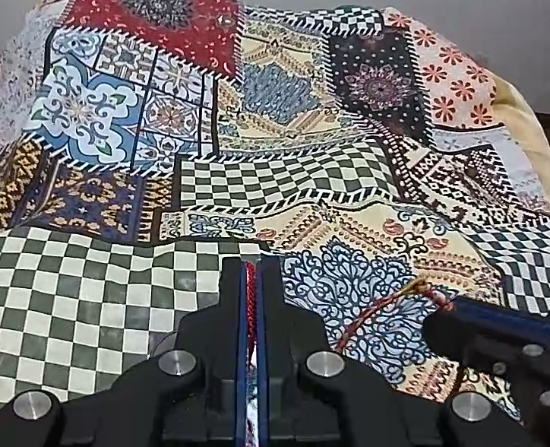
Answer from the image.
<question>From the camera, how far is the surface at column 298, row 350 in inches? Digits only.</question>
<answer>3.5</answer>
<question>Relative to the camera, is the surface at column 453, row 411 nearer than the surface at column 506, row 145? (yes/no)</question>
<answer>Yes.</answer>
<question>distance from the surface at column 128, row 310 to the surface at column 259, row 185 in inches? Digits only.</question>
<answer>7.7</answer>
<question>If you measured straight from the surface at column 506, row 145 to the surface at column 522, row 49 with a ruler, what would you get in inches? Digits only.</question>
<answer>51.5</answer>
